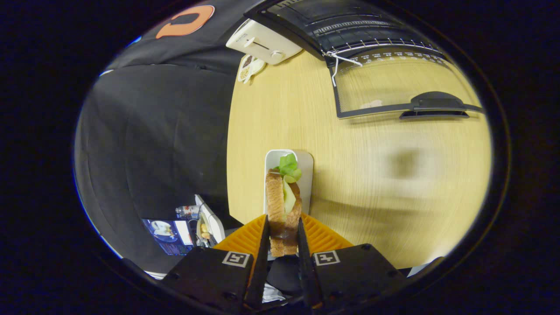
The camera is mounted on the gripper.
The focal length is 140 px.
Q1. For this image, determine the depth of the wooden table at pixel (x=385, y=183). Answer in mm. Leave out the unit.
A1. 140

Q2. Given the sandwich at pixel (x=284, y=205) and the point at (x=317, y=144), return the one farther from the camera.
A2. point at (x=317, y=144)

